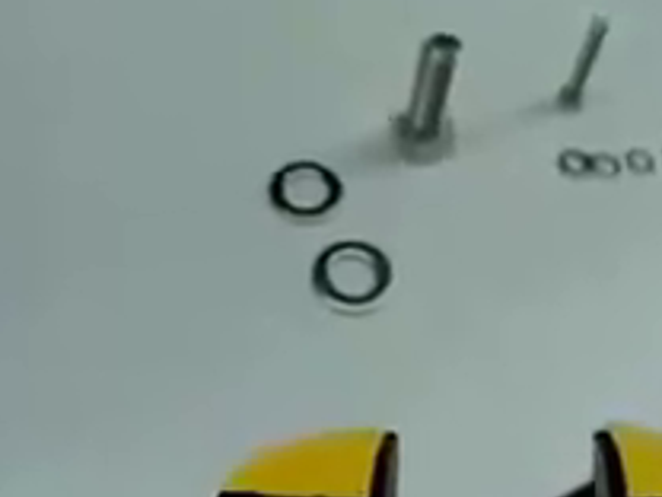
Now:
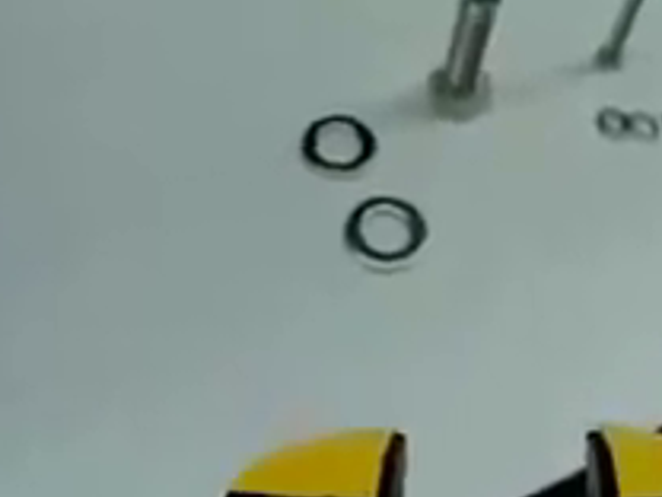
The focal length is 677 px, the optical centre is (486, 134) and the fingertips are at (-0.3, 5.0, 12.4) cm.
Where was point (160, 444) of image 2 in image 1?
[135, 479]
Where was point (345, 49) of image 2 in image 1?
[309, 91]
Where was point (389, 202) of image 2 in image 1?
[355, 246]
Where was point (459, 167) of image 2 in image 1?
[424, 210]
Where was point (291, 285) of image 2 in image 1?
[258, 325]
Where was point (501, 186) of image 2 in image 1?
[465, 228]
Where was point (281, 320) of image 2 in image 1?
[252, 360]
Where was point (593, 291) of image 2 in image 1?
[558, 328]
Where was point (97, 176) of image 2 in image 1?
[68, 218]
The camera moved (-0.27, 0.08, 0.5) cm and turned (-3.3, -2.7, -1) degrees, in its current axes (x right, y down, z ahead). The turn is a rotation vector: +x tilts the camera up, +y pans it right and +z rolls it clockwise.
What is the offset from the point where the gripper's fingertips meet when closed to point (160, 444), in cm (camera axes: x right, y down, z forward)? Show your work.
Match in image 1: (135, 479)
Lens distortion: too large to triangulate
Estimated depth ≈ 20.8 cm
Right of the camera ≈ -11.9 cm
Down from the camera ≈ 11.3 cm
Offset = (right, down, depth) - fingertips = (-11.9, 11.3, 20.8) - (-0.3, 5.0, 12.4) = (-11.6, 6.3, 8.4) cm
Is that point where the fingertips would close? no
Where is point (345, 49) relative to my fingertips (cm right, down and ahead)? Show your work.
Match in image 1: (309, 91)
Lens distortion: small
Without the rotation = (309, 91) rotated by (3.3, 2.7, 1) degrees = (343, 50)
Parallax in x = 343 - 345 = -2 px, too small to triangulate
Estimated depth ≈ 35.4 cm
Right of the camera = (x - centre x) · depth / focal length = (345 - 486) · 35.4 / 677 = -7.4 cm
Down from the camera = (y - centre y) · depth / focal length = (49 - 134) · 35.4 / 677 = -4.4 cm
Offset = (right, down, depth) - fingertips = (-7.4, -4.4, 35.4) - (-0.3, 5.0, 12.4) = (-7.1, -9.4, 23.0) cm
Is that point where the fingertips would close? no
